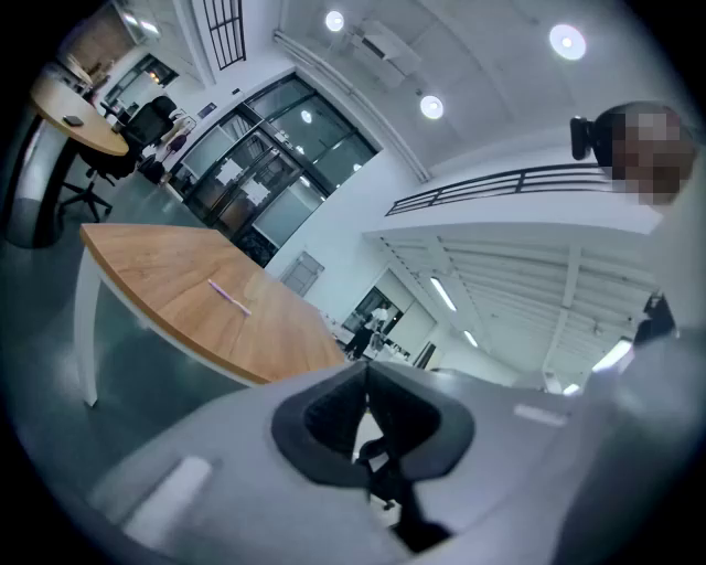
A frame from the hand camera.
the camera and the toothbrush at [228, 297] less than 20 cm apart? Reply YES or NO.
NO
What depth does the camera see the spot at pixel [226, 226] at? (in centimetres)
~281.4 cm
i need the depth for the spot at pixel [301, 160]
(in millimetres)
~3052 mm
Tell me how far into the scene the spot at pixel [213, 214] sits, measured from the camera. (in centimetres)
~262.0 cm
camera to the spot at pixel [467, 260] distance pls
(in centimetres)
~226.4 cm
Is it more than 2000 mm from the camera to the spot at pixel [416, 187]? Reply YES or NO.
YES
